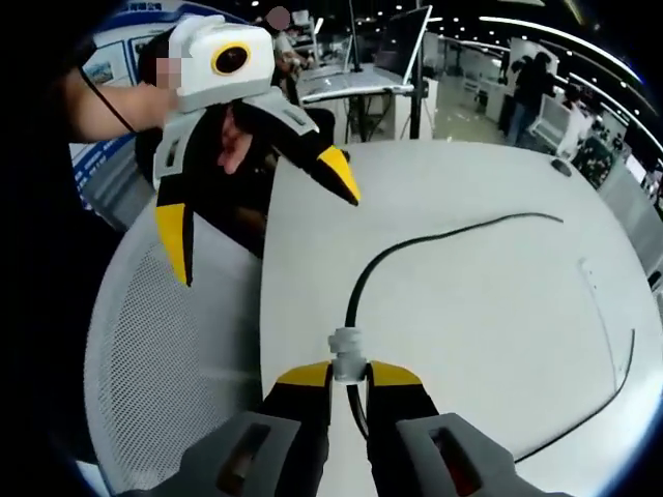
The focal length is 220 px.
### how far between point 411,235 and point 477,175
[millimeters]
263 millimeters

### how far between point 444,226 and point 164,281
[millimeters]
400 millimeters

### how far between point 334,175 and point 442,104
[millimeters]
4191 millimeters

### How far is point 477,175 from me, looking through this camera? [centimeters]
39.6 centimeters

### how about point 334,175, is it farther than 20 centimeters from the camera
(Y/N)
N

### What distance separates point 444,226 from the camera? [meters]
0.316 meters

